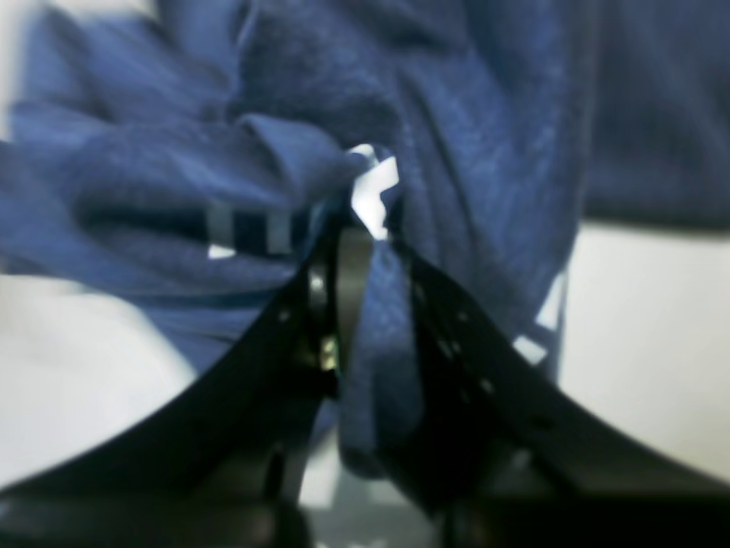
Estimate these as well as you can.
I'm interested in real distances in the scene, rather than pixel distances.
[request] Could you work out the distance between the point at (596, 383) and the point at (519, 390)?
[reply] 9.9 cm
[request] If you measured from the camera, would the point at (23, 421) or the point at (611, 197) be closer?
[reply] The point at (611, 197)
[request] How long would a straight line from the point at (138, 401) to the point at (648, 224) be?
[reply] 21.1 cm
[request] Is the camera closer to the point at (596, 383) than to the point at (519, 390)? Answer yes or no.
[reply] No
